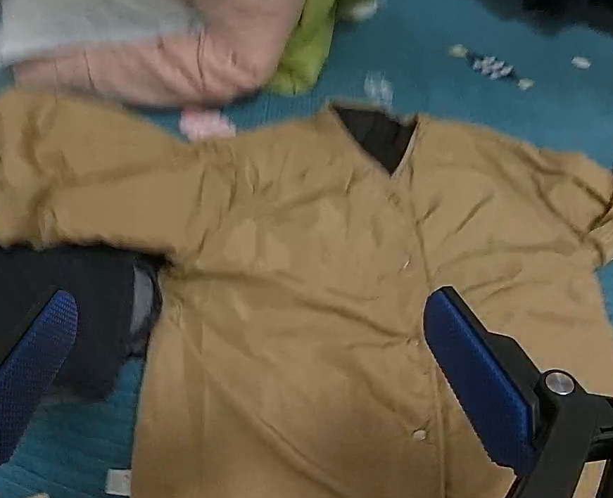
Prompt: what is distance of the dark navy garment at (19, 293) to the camera
A) 33.2 cm B) 106.1 cm C) 59.3 cm
Response: A

Prompt: Which is nearer in depth, the spot at pixel (1, 425) or the spot at pixel (234, 415)?
A) the spot at pixel (1, 425) B) the spot at pixel (234, 415)
Response: A

Prompt: Calculate the distance from the dark navy garment at (19, 293) to the spot at pixel (279, 272).
A) 51.5 cm B) 5.6 cm C) 11.7 cm D) 24.6 cm
Response: D

Prompt: What's the depth to the spot at pixel (369, 259)?
A) 22.2 cm B) 166.9 cm C) 43.5 cm D) 85.3 cm
Response: C

Prompt: Estimate how far from the lens the spot at pixel (235, 307) is.
A) 19.2 cm B) 27.2 cm C) 38.6 cm
Response: C

